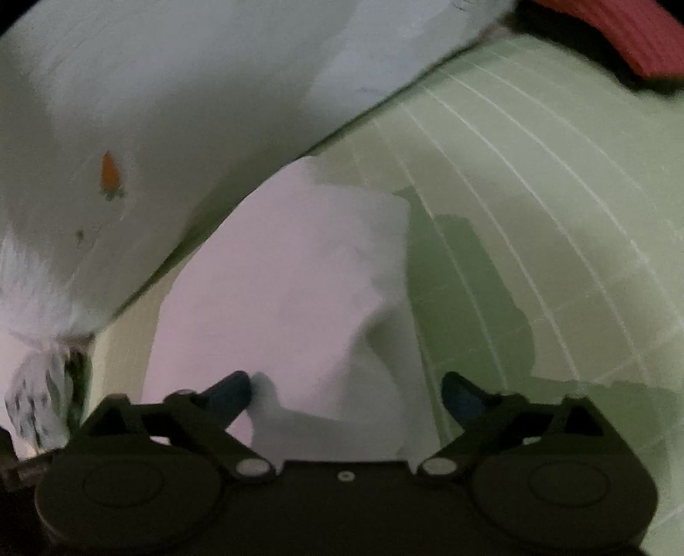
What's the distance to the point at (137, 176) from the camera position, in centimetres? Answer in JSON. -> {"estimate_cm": 28.5}
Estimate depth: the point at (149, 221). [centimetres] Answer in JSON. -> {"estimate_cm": 35.1}
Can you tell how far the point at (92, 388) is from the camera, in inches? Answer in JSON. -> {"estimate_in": 20.1}
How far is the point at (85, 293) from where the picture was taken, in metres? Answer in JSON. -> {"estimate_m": 0.421}
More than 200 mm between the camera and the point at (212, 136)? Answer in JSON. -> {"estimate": true}
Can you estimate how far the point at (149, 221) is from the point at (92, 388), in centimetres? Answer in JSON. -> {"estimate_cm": 45.0}
